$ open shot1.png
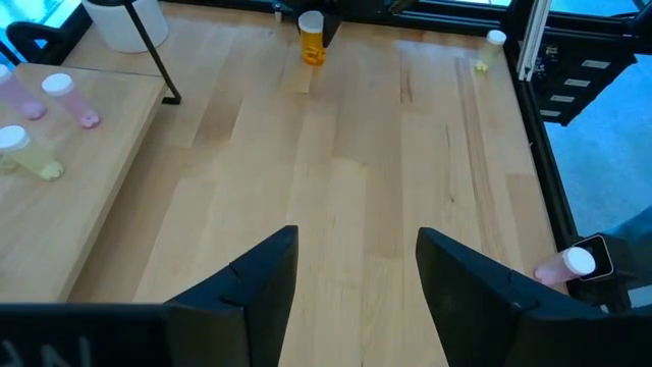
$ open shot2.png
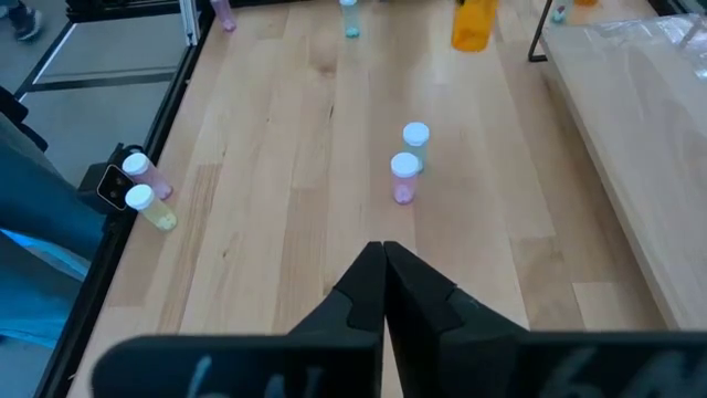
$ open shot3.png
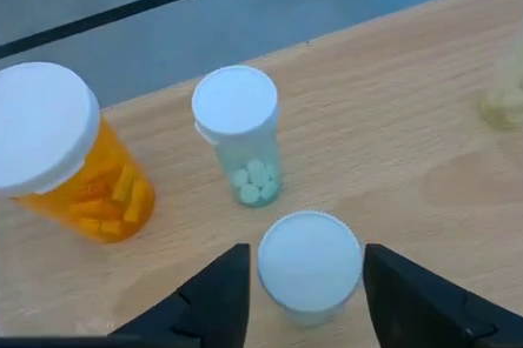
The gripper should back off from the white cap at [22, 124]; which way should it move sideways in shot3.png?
right
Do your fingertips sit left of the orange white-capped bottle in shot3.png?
No
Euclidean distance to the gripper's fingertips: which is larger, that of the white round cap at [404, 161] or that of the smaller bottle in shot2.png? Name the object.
smaller bottle
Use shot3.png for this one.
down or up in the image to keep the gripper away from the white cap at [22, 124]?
down
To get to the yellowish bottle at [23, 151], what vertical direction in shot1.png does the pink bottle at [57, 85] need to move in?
down
